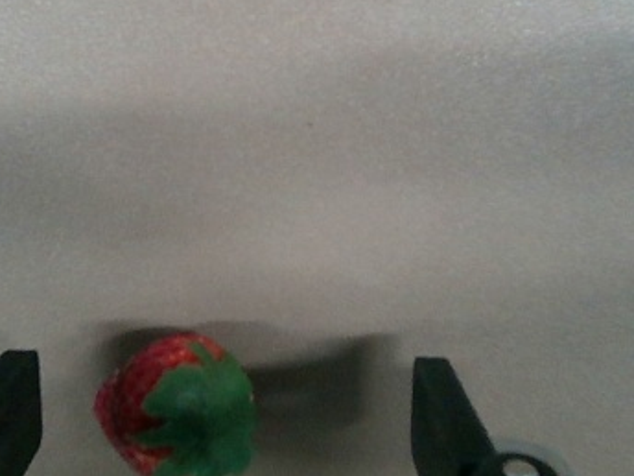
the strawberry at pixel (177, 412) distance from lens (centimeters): 14.0
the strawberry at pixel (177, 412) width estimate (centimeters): 2.9
